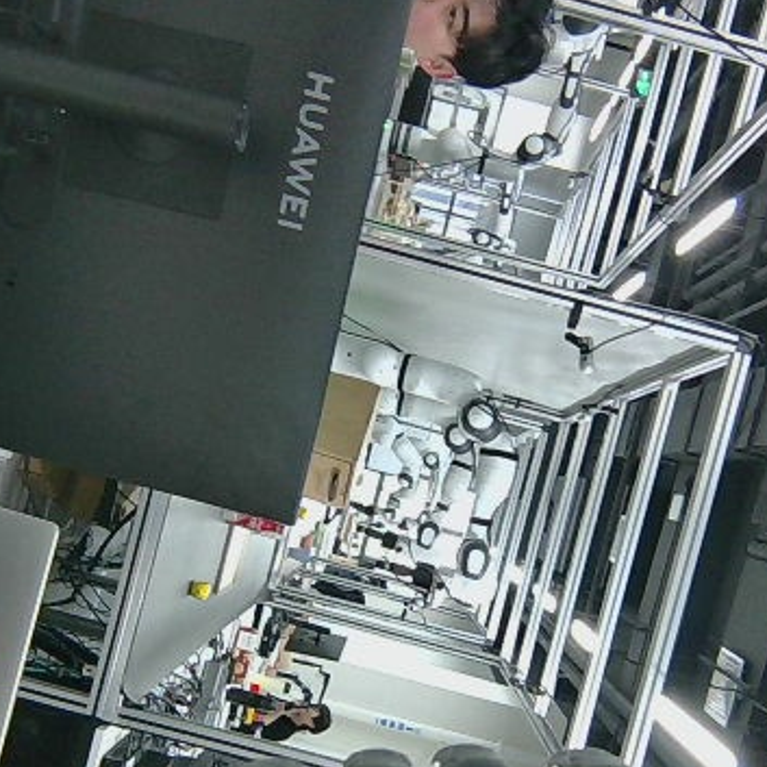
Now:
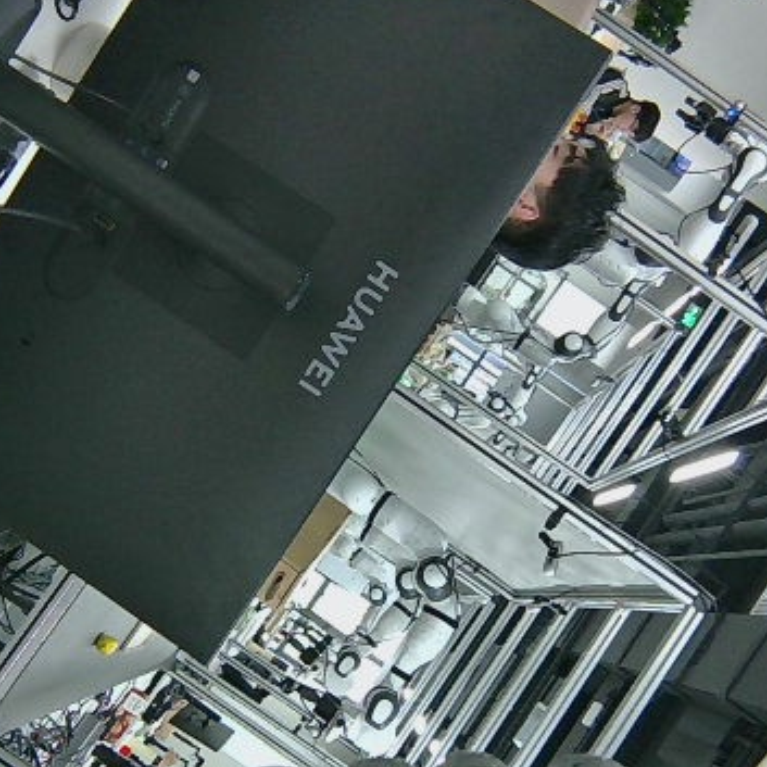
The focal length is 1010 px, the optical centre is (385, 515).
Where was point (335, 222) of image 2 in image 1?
[254, 50]
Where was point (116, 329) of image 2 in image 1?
[87, 237]
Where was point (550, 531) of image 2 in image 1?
[575, 329]
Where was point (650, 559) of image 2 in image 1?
[681, 321]
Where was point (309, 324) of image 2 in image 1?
[266, 160]
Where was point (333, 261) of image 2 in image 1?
[266, 90]
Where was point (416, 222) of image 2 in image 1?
[331, 19]
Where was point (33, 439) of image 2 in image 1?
[54, 373]
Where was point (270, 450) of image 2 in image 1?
[275, 298]
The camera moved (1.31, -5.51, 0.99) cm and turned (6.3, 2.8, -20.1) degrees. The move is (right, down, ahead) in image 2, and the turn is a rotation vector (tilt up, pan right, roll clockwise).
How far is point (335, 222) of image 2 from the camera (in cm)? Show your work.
Same point in image 1: (254, 50)
Lens distortion: small
Corrected for the turn = (254, 50) rotated by (-6.3, -2.8, 20.1) degrees = (354, 151)
Disparity in y = 151 - 222 = -71 px
Pixels from centre = 151 - 515 = -364 px
Depth = (focal length * move down - pixels from centre * move ahead) / disparity = (1010 * (-5.51) - (-364) * 0.99) / (-71) = (-5565.1 - (-360.36)) / (-71) = -5204.74 / (-71) = 73.3 cm
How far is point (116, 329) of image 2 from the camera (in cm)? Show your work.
Same point in image 1: (87, 237)
Lens distortion: small
Corrected for the turn = (87, 237) rotated by (-6.3, -2.8, 20.1) degrees = (137, 257)
Disparity in y = 257 - 329 = -72 px
Pixels from centre = 257 - 515 = -258 px
Depth = (focal length * move down - pixels from centre * move ahead) / disparity = (1010 * (-5.51) - (-258) * 0.99) / (-72) = (-5565.1 - (-255.42)) / (-72) = -5309.68 / (-72) = 73.7 cm
